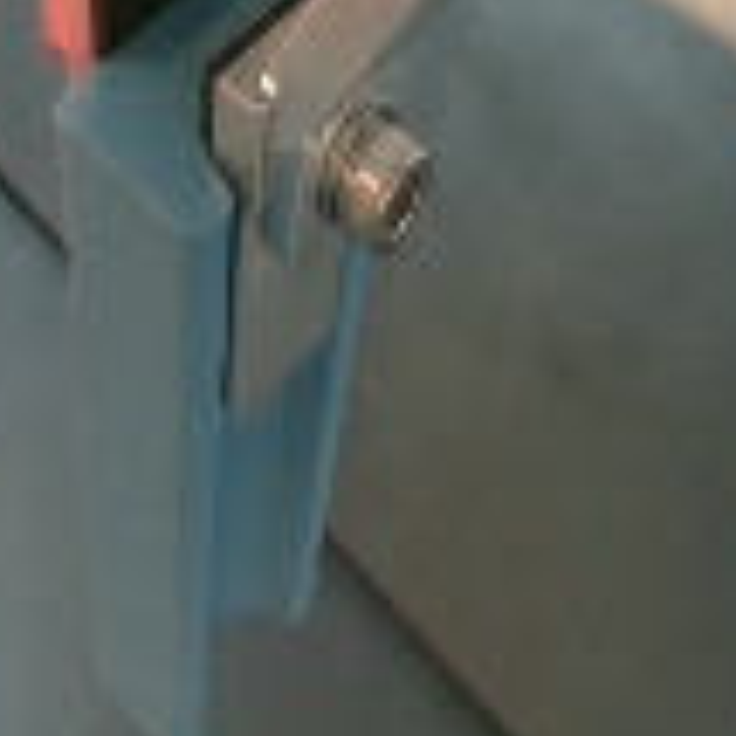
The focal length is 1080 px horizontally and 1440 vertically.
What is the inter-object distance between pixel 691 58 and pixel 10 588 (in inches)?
9.33

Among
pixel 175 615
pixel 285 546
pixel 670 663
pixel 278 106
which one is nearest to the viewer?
pixel 278 106

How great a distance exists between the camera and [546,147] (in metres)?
0.344

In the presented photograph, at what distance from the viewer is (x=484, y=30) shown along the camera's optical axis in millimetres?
352

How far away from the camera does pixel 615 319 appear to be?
1.097ft

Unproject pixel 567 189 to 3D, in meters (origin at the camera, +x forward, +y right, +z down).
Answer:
(0.341, 0.057, -0.039)

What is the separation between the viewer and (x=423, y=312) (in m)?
0.355

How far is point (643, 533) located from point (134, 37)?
22.9 cm

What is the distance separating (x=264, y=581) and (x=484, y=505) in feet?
0.528

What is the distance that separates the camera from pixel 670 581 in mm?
326

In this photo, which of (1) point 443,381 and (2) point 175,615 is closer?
(2) point 175,615

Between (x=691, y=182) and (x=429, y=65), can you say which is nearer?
(x=691, y=182)

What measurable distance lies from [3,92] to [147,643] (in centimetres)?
29.4

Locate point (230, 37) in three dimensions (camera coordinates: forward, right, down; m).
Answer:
(0.140, -0.018, -0.032)

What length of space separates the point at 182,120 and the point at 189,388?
0.085 feet

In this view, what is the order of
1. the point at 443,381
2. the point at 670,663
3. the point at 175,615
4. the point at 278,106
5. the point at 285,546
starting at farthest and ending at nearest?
the point at 443,381 → the point at 670,663 → the point at 285,546 → the point at 175,615 → the point at 278,106

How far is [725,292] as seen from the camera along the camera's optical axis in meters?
0.325

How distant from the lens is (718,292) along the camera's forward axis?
0.325 m

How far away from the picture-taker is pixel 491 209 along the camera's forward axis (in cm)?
34.9

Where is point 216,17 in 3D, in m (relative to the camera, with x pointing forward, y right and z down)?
(0.142, -0.020, -0.034)

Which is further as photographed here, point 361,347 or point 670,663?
point 361,347

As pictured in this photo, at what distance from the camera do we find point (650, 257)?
0.332 metres

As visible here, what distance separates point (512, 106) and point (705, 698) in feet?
0.466
